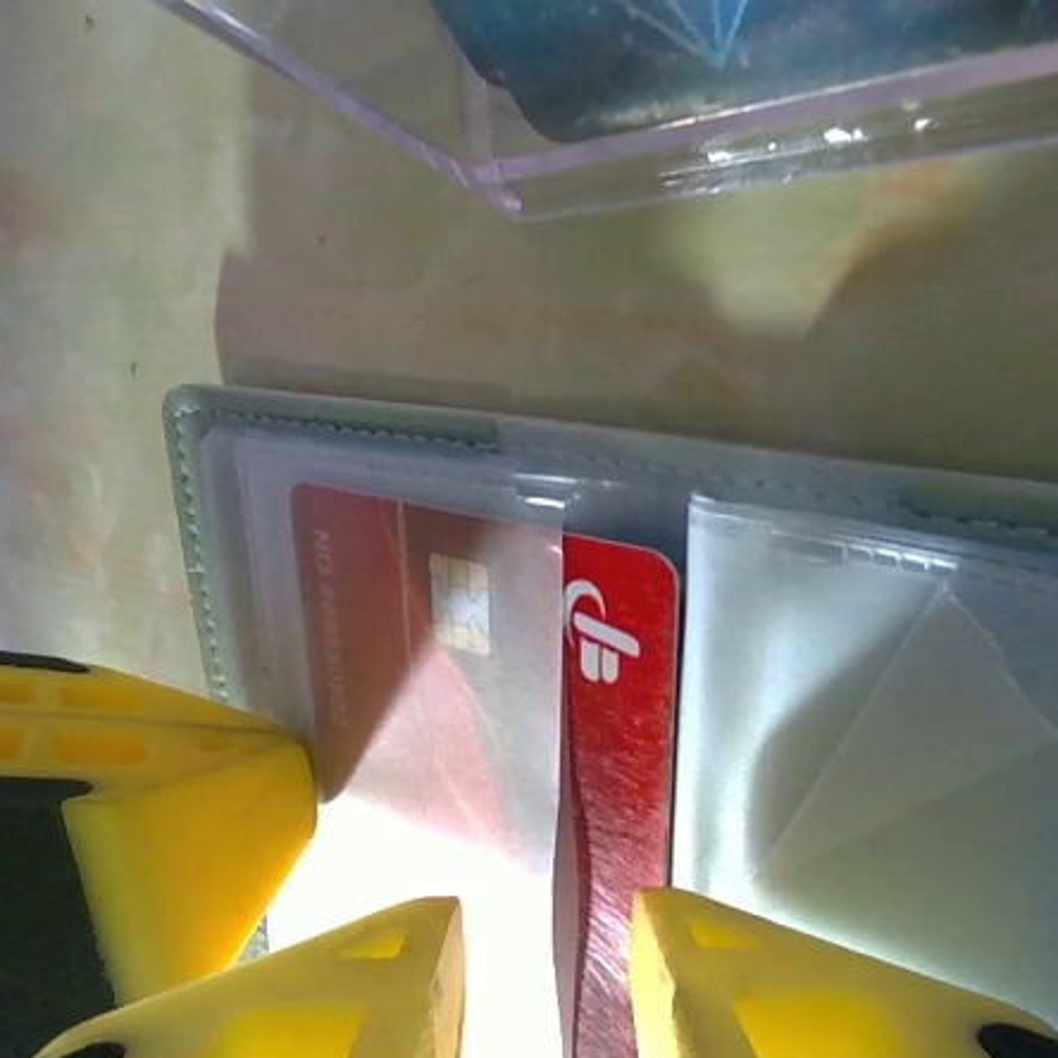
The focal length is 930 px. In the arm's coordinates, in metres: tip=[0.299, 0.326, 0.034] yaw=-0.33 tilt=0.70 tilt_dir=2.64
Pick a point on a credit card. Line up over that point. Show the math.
Credit card: at (618, 692)
Going straight down, the gripper lands at: (620, 875)
Error right in the image ≈ -0.001 m
Error up in the image ≈ 0.023 m
Image right, in the arm's axes = (cos(yaw), sin(yaw)) = (cos(-0.33), sin(-0.33)) = (0.946, -0.324)
Image up, in the arm's axes = (-sin(yaw), cos(yaw)) = (0.324, 0.946)
Move = error right × image right + error up × image up = -0.001 × (0.946, -0.324) + 0.023 × (0.324, 0.946) = (0.007, 0.022) m
Goal = tip + move = (0.299, 0.326) + (0.007, 0.022) = (0.306, 0.348) m
Distance to move = √(0.007² + 0.022²) = 0.023 m
Lined up before the move (within 0.02 m)? 0.023 ≥ 0.02, so no
